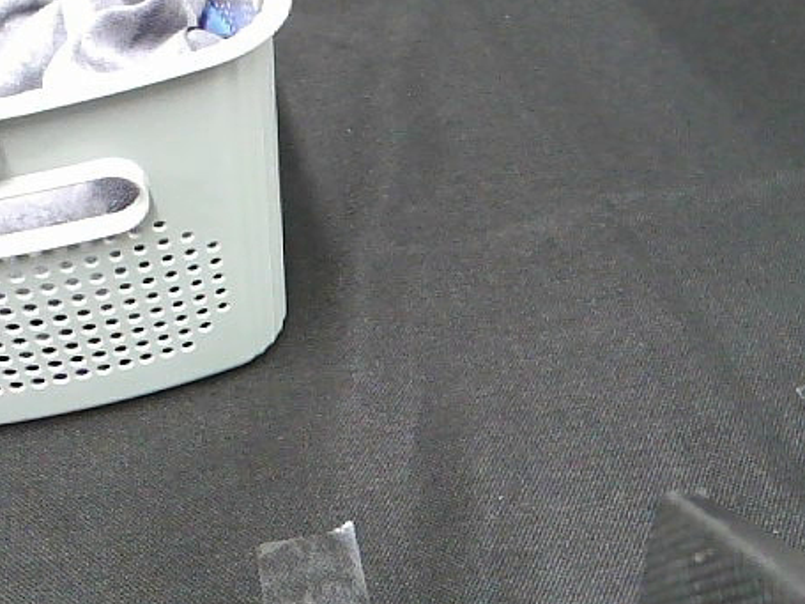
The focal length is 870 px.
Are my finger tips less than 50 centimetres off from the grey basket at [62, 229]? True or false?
true
